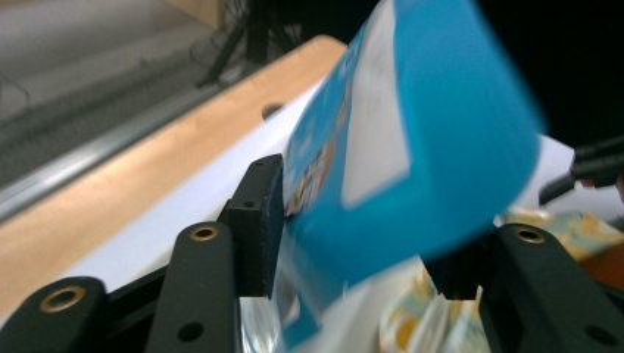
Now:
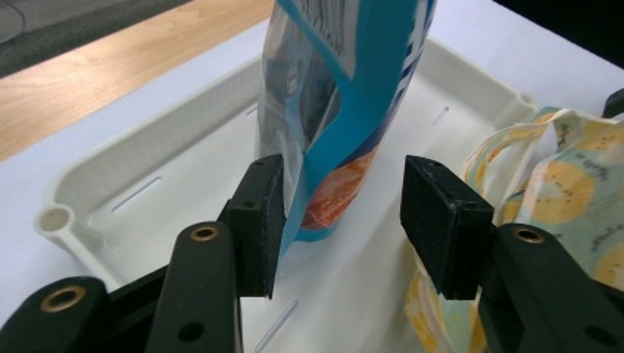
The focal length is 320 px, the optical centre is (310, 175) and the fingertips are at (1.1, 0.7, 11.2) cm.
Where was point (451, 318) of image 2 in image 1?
out of view
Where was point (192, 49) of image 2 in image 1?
[192, 162]
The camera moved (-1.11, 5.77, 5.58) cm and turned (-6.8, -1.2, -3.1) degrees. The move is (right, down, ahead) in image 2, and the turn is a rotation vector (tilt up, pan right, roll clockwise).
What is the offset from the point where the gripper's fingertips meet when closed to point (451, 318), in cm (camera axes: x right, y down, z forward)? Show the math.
In image 1: out of view, so can't triangulate
Depth: about 15.1 cm
Right of the camera = (x - centre x) * depth / focal length = (451 - 310) * 15.1 / 320 = 6.7 cm
Down from the camera = (y - centre y) * depth / focal length = (318 - 175) * 15.1 / 320 = 6.7 cm
From the fingertips = (right, down, depth) - fingertips = (6.7, 6.7, 15.1) - (1.1, 0.7, 11.2) = (5.6, 6.0, 3.9) cm
Is that point where the fingertips would close? no
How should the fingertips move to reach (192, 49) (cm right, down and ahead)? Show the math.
In image 1: (192, 162)
Lens distortion: small
With the camera's turn undone = (192, 162) rotated by (6.8, 1.2, 3.1) degrees = (200, 118)
Parallax in y = 118 - 49 = 69 px
Pixels from centre = 118 - 175 = -57 px
Depth = (focal length * move down - pixels from centre * move ahead) / parallax = (320 * 5.77 - (-57) * 5.58) / 69 = (1846.4 - (-318.06)) / 69 = 2164.46 / 69 = 31.4 cm
Right of the camera: about -11.7 cm
Down from the camera: about -12.5 cm
From the fingertips = (right, down, depth) - fingertips = (-11.7, -12.5, 31.4) - (1.1, 0.7, 11.2) = (-12.8, -13.2, 20.2) cm
Is that point where the fingertips would close? no
